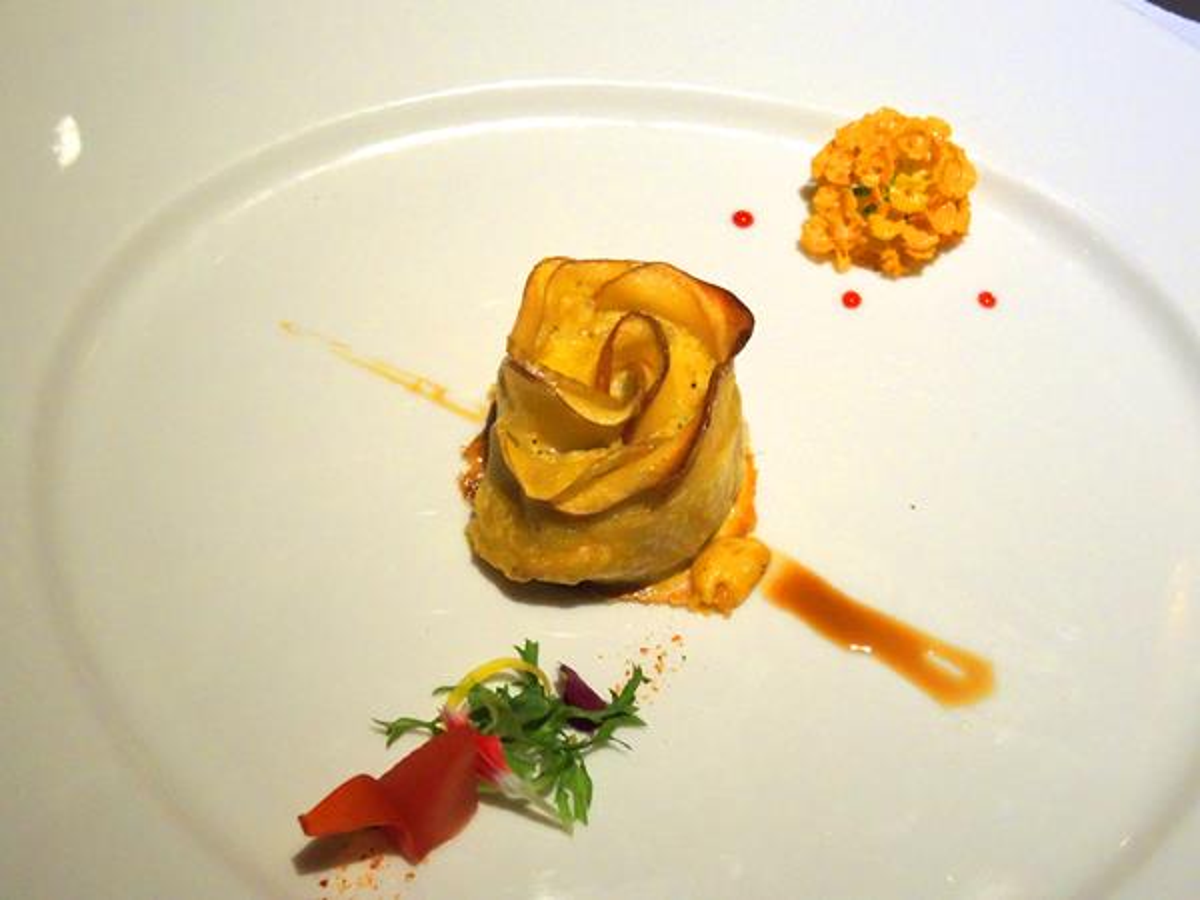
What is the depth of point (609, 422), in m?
0.260
